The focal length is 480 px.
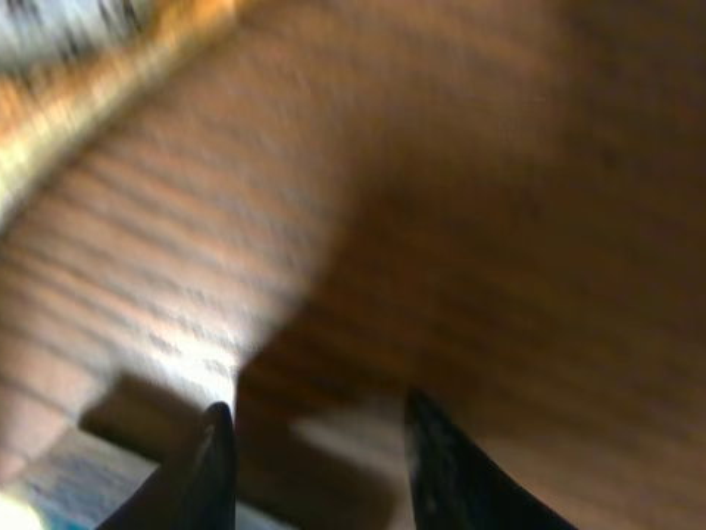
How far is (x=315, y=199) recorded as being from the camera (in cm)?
9.1

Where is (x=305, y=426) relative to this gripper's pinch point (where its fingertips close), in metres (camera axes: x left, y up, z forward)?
(0.000, 0.001, 0.005)

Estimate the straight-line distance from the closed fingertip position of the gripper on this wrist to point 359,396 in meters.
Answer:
0.01

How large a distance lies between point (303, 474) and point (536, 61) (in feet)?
0.30

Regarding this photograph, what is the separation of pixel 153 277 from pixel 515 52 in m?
0.08

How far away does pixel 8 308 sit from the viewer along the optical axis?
96 millimetres

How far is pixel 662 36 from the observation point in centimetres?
8.6

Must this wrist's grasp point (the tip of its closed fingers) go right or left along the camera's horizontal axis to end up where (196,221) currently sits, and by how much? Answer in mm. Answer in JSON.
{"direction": "left", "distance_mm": 21}

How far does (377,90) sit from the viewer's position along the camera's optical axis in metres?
0.09

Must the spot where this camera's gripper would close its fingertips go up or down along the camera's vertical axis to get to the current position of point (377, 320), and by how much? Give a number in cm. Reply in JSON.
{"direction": "up", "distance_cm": 2.4}

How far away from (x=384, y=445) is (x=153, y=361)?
0.168ft

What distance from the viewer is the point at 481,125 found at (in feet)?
0.29

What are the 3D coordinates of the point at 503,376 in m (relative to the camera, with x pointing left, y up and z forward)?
(-0.029, -0.022, 0.096)

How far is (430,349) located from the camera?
0.10 meters

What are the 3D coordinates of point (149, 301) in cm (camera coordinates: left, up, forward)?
(4.2, -0.7, 9.5)

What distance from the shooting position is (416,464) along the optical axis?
0.297 ft

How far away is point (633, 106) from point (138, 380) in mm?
108

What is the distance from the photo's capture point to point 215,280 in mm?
94

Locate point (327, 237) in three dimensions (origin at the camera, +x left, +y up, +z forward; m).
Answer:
(0.005, 0.005, 0.092)

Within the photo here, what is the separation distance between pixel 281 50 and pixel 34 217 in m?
0.06

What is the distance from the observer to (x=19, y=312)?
0.315 feet
